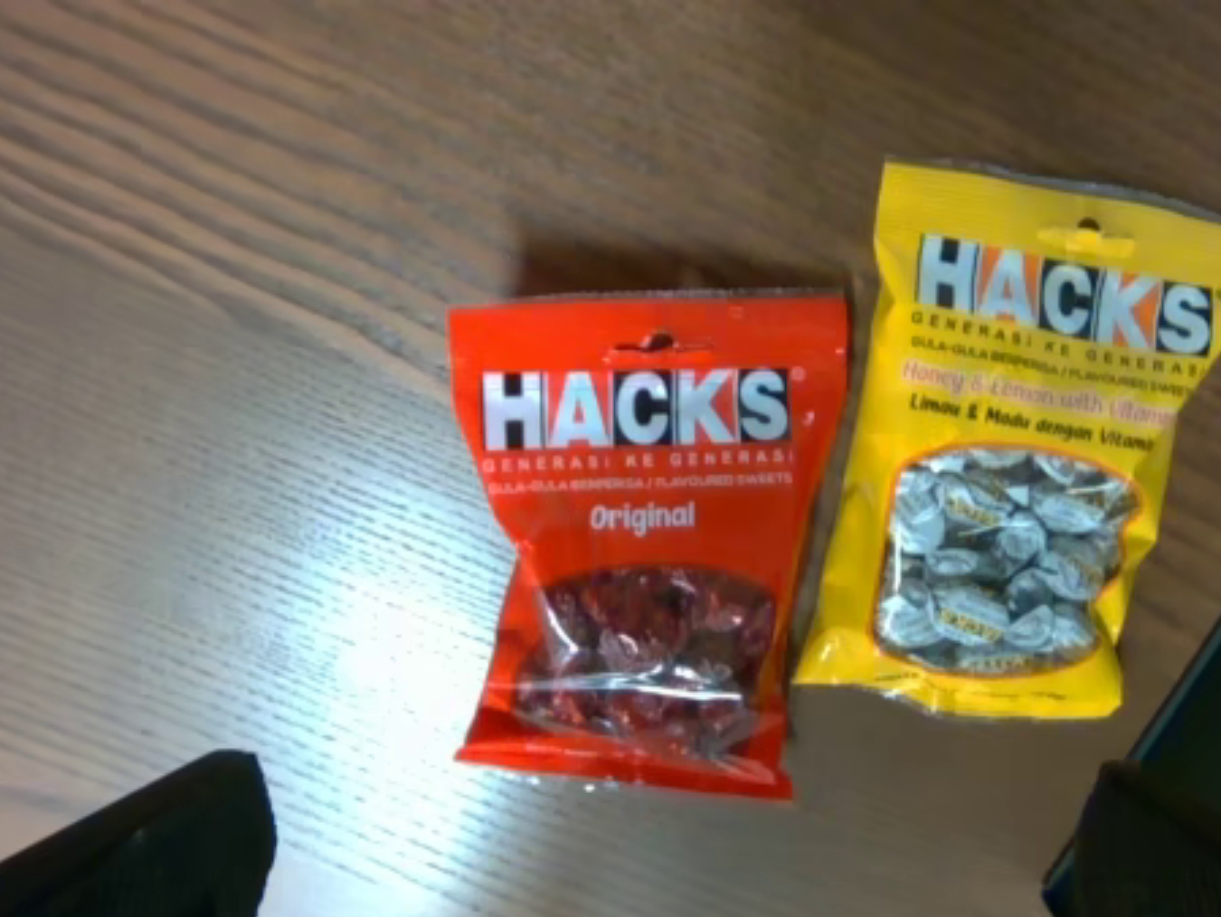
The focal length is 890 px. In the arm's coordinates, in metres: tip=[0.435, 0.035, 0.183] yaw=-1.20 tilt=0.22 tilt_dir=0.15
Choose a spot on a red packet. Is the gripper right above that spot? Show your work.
Red packet: pixel (647, 405)
Where the gripper would land: (637, 469)
Gap right in the image ≈ 0.002 m
Gap up in the image ≈ 0.017 m
Image right, in the arm's axes = (cos(yaw), sin(yaw)) = (cos(-1.20), sin(-1.20)) = (0.362, -0.932)
Image up, in the arm's axes = (-sin(yaw), cos(yaw)) = (0.932, 0.362)
Move = gap right × image right + gap up × image up = 0.002 × (0.362, -0.932) + 0.017 × (0.932, 0.362) = (0.017, 0.004) m
New position = tip + move = (0.435, 0.035) + (0.017, 0.004) = (0.452, 0.039) m
Length of the move = √(0.017² + 0.004²) = 0.017 m
Lined up (within 0.02 m)? 0.017 < 0.02, so yes
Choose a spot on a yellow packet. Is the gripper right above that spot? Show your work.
Yellow packet: pixel (1062, 310)
Where the gripper would land: (637, 469)
Gap right in the image ≈ 0.123 m
Gap up in the image ≈ 0.046 m
Image right, in the arm's axes = (cos(yaw), sin(yaw)) = (cos(-1.20), sin(-1.20)) = (0.362, -0.932)
Image up, in the arm's axes = (-sin(yaw), cos(yaw)) = (0.932, 0.362)
Move = gap right × image right + gap up × image up = 0.123 × (0.362, -0.932) + 0.046 × (0.932, 0.362) = (0.087, -0.098) m
New position = tip + move = (0.435, 0.035) + (0.087, -0.098) = (0.522, -0.063) m
Length of the move = √(0.087² + (-0.098)²) = 0.131 m
Lined up (within 0.02 m)? 0.131 ≥ 0.02, so no
